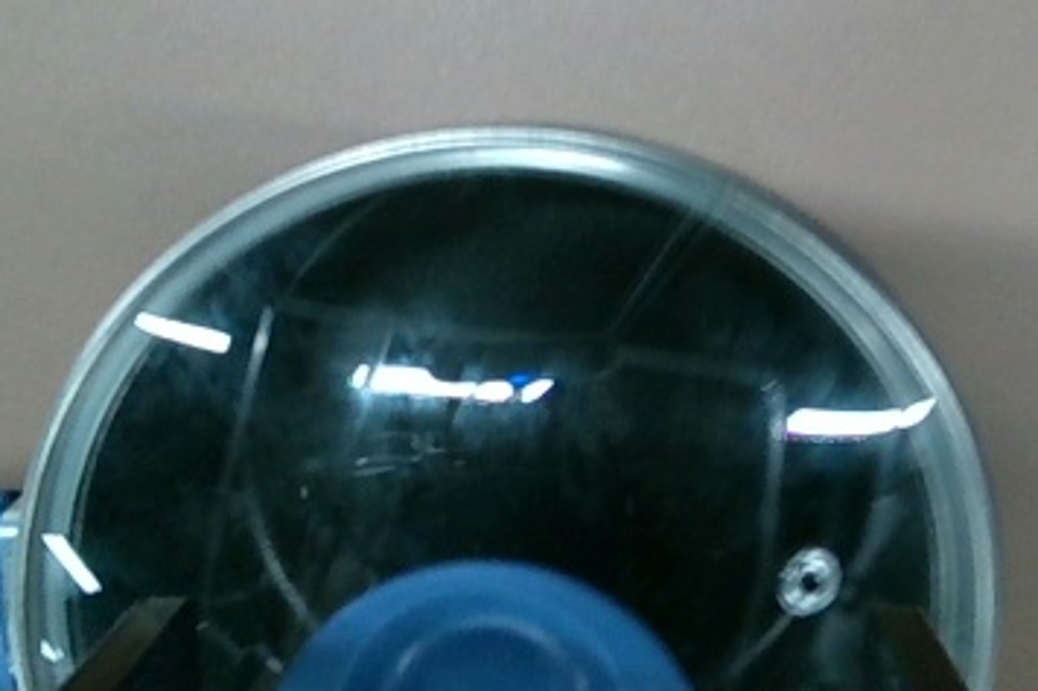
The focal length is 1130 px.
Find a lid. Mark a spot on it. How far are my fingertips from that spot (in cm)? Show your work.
Where the fingertips would meet: at (535, 626), depth ≈ 16.4 cm
Lid: at (549, 348), depth ≈ 22.0 cm
Ahead = object depth - fingertip depth = 22.0 - 16.4 = 5.6 cm
Right of the fingertips ≈ -0.1 cm
Down from the fingertips ≈ -3.3 cm
Distance = √(ahead² + right² + down²) = √(5.6² + (-0.1)² + (-3.3)²) = 6.5 cm
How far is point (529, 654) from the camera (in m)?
0.16
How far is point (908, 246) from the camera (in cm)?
28.2
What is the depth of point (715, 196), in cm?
20.6
